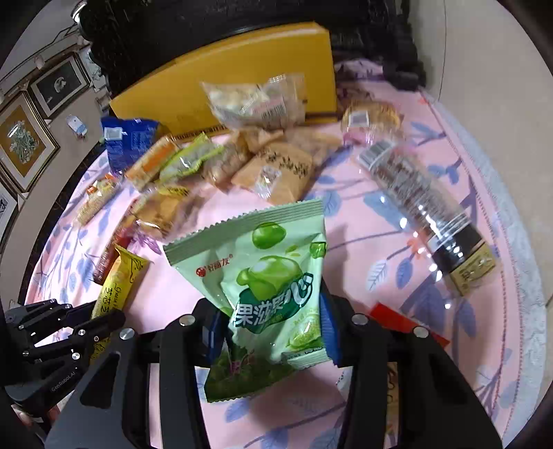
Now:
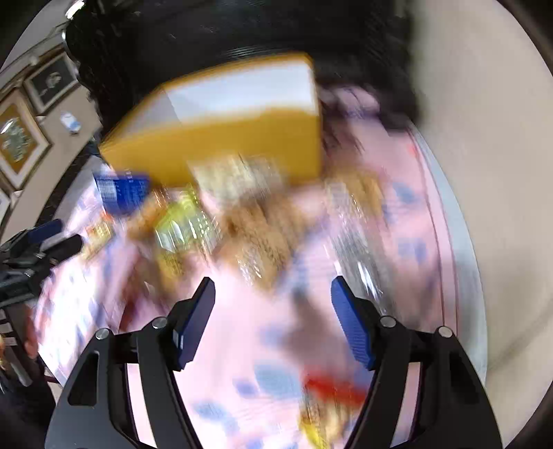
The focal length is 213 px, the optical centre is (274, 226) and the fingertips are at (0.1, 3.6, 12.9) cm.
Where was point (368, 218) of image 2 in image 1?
[394, 136]
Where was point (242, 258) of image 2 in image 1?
[260, 178]
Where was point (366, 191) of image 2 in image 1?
[388, 118]
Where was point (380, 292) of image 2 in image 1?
[422, 190]
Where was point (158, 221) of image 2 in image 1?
[165, 159]
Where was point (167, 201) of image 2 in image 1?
[177, 145]
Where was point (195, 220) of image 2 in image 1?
[207, 150]
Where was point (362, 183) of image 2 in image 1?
[383, 110]
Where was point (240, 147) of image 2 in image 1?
[254, 76]
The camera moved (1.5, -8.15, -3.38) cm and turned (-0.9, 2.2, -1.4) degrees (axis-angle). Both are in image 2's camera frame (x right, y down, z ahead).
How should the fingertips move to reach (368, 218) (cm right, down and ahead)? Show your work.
In image 1: (394, 136)
Lens distortion: too large to triangulate
Depth by eye ≈ 21.5 cm
Right of the camera ≈ 10.2 cm
Down from the camera ≈ -0.8 cm
From the fingertips = (right, down, depth) - fingertips = (10.2, -0.8, 21.5) - (0.1, 3.6, 12.9) = (10.1, -4.4, 8.6) cm
Between the fingers? no
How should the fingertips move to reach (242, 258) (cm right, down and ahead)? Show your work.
In image 1: (260, 178)
Lens distortion: small
Corrected for the turn = (260, 178) rotated by (0.9, -2.2, 1.4) degrees = (253, 174)
Parallax in y = 174 - 258 = -84 px
Pixels from centre = 174 - 226 = -52 px
Depth = (focal length × move down - pixels from centre × move ahead) / parallax = (213 × (-8.15) - (-52) × (-3.38)) / (-84) = (-1735.95 - 175.76) / (-84) = -1911.71 / (-84) = 22.8 cm
Right of the camera ≈ -3.5 cm
Down from the camera ≈ 3.6 cm
From the fingertips = (right, down, depth) - fingertips = (-3.5, 3.6, 22.8) - (0.1, 3.6, 12.9) = (-3.6, 0.0, 9.9) cm
Between the fingers? no
